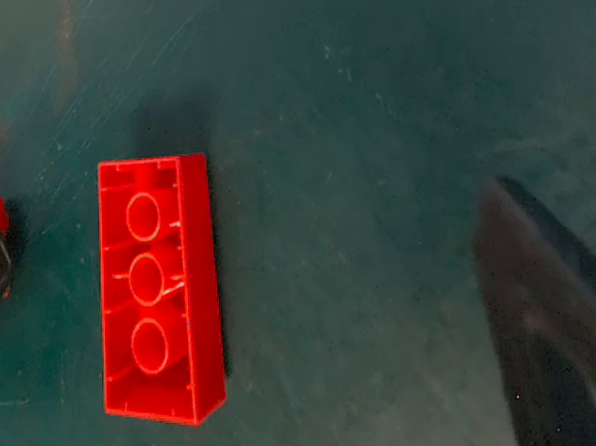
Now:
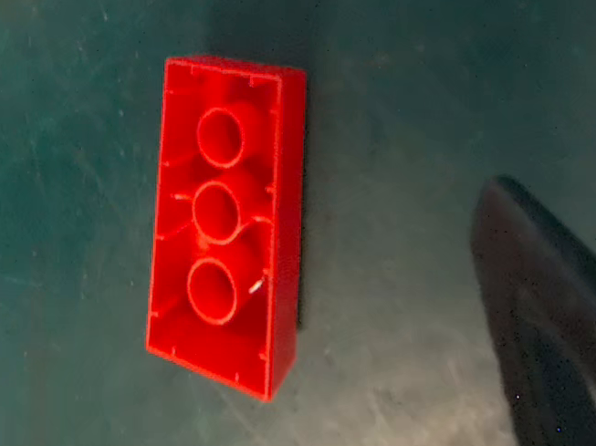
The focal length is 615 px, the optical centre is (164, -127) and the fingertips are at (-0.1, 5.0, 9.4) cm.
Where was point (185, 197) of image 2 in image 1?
[123, 275]
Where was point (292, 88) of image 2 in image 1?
[193, 166]
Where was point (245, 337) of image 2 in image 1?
[178, 378]
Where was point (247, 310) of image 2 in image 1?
[176, 354]
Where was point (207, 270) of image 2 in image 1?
[145, 330]
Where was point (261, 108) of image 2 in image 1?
[169, 185]
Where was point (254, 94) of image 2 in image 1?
[164, 177]
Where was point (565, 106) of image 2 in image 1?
[378, 139]
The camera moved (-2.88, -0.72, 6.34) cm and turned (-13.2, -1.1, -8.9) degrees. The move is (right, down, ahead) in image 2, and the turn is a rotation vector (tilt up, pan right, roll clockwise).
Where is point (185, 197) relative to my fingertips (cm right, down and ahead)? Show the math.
Match in image 1: (123, 275)
Lens distortion: small
Corrected for the turn = (123, 275) rotated by (13.2, 1.1, 8.9) degrees = (94, 88)
Disparity in y = 88 - 197 = -109 px
Pixels from centre = 88 - (-127) = 215 px
Depth = (focal length * move down - pixels from centre * move ahead) / disparity = (615 * (-0.72) - 215 * 6.34) / (-109) = (-442.8 - 1363.1) / (-109) = -1805.9 / (-109) = 16.6 cm
Right of the camera ~ 0.6 cm
Down from the camera ~ 8.2 cm
From the fingertips = (right, down, depth) - fingertips = (0.6, 8.2, 16.6) - (-0.1, 5.0, 9.4) = (0.7, 3.2, 7.2) cm
Between the fingers? no
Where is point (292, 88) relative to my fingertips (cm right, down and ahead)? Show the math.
Match in image 1: (193, 166)
Lens distortion: small
Corrected for the turn = (193, 166) rotated by (13.2, 1.1, 8.9) degrees = (170, 9)
Disparity in x = 170 - 292 = -122 px
Pixels from centre = 170 - 164 = 6 px
Depth = (focal length * move right - pixels from centre * move ahead) / disparity = (615 * (-2.88) - 6 * 6.34) / (-122) = (-1771.2 - 38.04) / (-122) = -1809.24 / (-122) = 14.8 cm
Right of the camera ~ 3.1 cm
Down from the camera ~ 4.9 cm
From the fingertips = (right, down, depth) - fingertips = (3.1, 4.9, 14.8) - (-0.1, 5.0, 9.4) = (3.2, -0.1, 5.4) cm
Between the fingers? no
